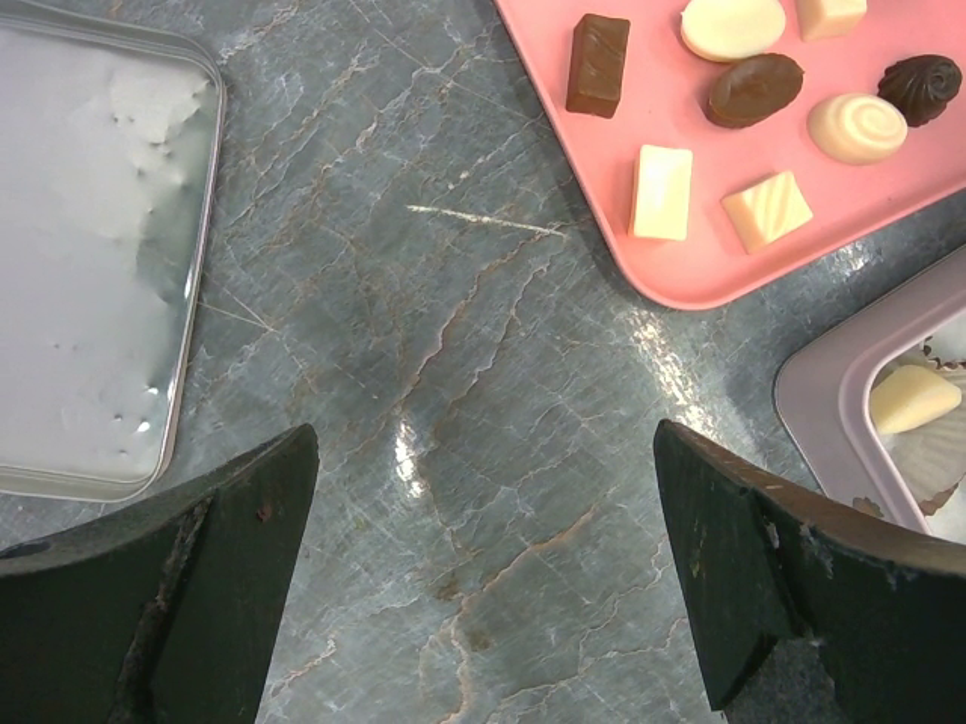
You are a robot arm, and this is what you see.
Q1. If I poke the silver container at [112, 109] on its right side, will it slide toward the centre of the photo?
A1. no

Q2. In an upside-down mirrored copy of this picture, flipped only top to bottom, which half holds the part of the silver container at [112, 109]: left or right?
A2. left

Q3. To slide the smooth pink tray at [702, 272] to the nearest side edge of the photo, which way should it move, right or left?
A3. right

